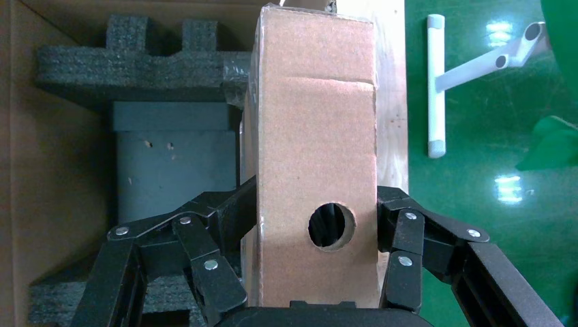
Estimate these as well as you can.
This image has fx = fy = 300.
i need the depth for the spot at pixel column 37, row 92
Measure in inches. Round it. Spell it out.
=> Thirteen inches
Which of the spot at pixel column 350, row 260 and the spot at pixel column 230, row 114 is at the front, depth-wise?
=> The spot at pixel column 350, row 260
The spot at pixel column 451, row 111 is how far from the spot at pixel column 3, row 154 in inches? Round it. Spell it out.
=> Fifty-one inches
